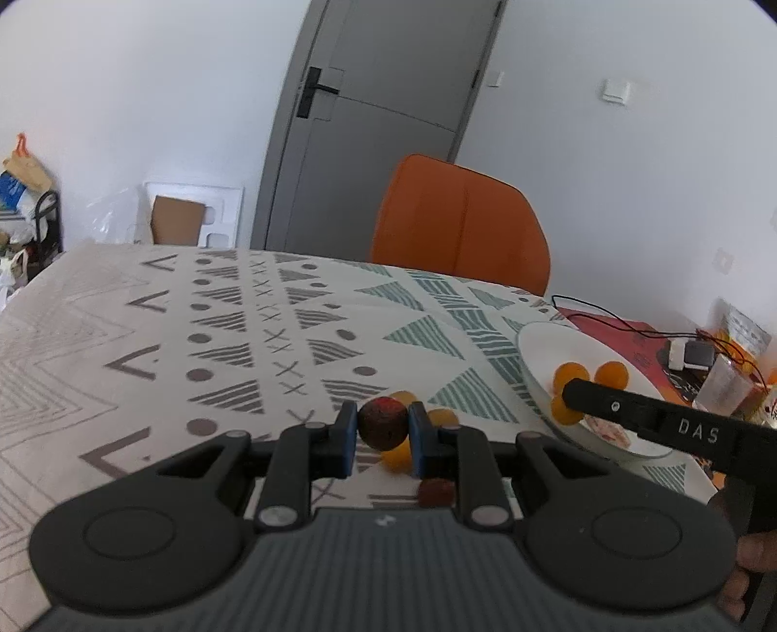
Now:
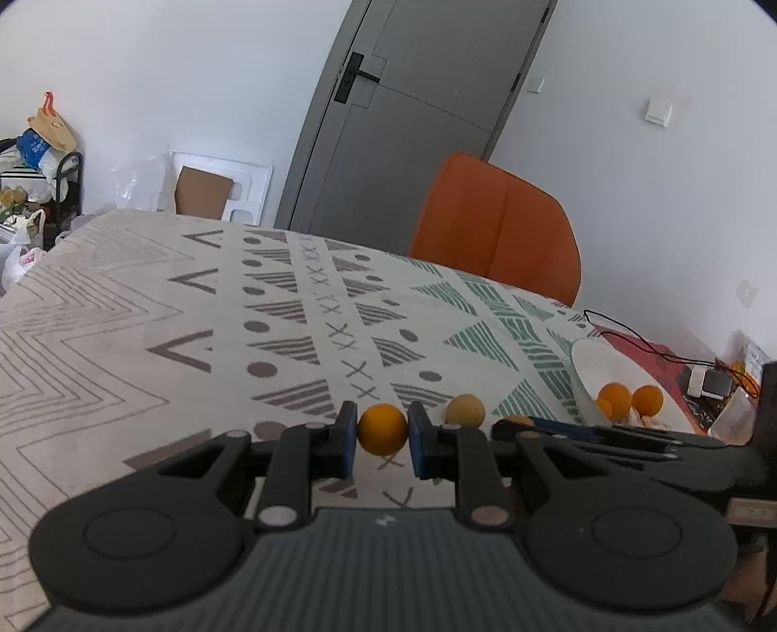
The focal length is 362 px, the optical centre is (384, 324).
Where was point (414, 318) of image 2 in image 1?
[355, 318]
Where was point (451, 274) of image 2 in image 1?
[402, 273]
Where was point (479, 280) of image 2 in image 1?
[433, 277]
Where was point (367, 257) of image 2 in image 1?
[315, 266]
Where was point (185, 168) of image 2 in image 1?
[158, 197]
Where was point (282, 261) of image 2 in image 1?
[230, 277]
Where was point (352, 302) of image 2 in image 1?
[292, 309]
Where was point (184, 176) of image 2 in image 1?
[157, 205]
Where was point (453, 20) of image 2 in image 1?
[406, 24]
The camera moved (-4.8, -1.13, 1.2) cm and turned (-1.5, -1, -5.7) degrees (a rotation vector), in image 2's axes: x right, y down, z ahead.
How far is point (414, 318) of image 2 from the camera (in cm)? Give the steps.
Same point in image 1: (355, 318)
Lens distortion: small
Without the rotation = (355, 318) rotated by (1.5, 1, 5.7) degrees = (363, 306)
Disparity in x = 363 − 414 = -51 px
Pixels from centre = 363 − 384 = -21 px
Depth = (focal length × move right − pixels from centre × move ahead) / disparity = (362 × (-4.8) − (-21) × 1.2) / (-51) = (-1737.6 − (-25.2)) / (-51) = -1712.4 / (-51) = 33.6 cm
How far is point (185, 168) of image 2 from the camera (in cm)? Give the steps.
Same point in image 1: (158, 197)
Lens distortion: too large to triangulate
Depth by eye ≈ 123.6 cm
